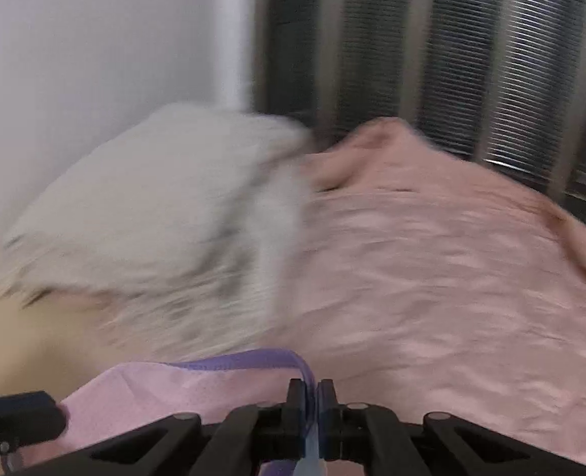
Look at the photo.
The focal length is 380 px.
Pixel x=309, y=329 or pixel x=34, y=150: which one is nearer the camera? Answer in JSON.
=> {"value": "pixel x=309, y=329"}
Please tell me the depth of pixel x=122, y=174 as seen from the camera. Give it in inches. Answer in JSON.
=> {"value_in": 14.0}
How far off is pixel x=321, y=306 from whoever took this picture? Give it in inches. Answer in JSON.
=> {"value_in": 12.8}
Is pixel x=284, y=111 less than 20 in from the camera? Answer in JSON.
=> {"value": false}
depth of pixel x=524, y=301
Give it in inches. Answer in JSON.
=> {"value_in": 13.3}
